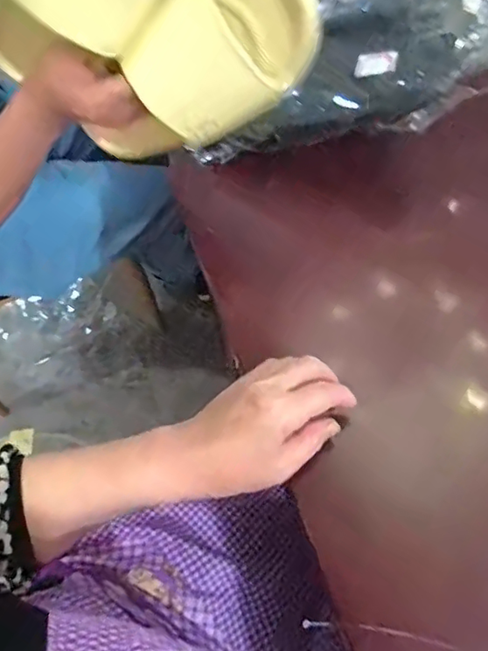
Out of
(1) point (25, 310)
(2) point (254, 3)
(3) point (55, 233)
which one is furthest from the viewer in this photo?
(1) point (25, 310)

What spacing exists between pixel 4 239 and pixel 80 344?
47.8cm

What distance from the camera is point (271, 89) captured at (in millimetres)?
399

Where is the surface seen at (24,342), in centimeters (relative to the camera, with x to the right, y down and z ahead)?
(-51.8, 3.8, 131.7)

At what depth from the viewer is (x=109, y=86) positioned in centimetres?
38.3

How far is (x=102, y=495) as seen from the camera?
375mm

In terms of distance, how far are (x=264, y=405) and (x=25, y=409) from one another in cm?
109.0

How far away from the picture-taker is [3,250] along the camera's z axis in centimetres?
91.2

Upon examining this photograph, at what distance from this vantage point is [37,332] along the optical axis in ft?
4.343

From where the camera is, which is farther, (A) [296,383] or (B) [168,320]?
(B) [168,320]

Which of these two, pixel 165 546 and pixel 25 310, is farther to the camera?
pixel 25 310

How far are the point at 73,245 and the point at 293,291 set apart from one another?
382mm

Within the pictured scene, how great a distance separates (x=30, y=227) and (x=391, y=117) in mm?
650

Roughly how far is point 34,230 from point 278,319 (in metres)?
0.432

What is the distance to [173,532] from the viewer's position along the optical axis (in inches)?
22.47

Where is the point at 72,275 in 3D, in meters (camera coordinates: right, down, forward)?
(-0.291, -0.085, 0.939)

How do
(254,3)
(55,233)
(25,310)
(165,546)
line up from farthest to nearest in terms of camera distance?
(25,310)
(55,233)
(165,546)
(254,3)

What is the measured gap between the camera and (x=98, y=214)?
909 millimetres

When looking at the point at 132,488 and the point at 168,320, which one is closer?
the point at 132,488

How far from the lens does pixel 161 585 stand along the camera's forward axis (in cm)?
54.0

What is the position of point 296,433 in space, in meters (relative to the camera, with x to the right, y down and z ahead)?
(0.036, 0.074, 0.389)

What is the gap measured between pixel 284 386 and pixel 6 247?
2.282 ft

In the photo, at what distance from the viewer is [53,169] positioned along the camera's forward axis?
2.920 ft
